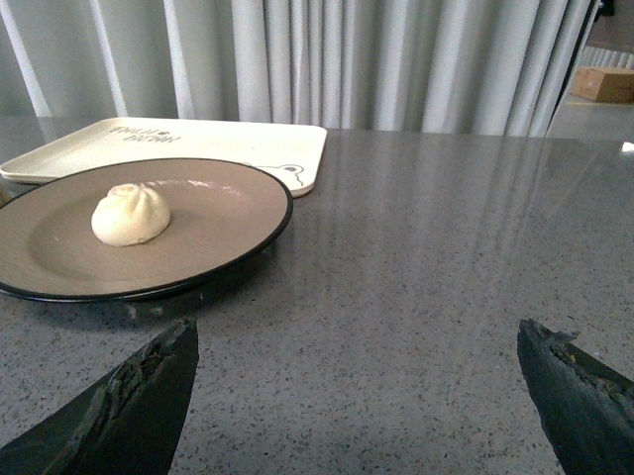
Point (182,166) sits 0.393 m from the camera.
Comparing how far point (253,126) and point (462,375) are from the camera, the farther is point (253,126).
The z-distance from the camera to point (326,281) is 0.309 m.
The camera sees point (40,58) at a depth of 0.668 m.
Looking at point (447,333) and point (475,161), what sits nearer the lens is point (447,333).
In the real scene, point (253,126) and point (475,161) are separated by 0.369 m, point to point.
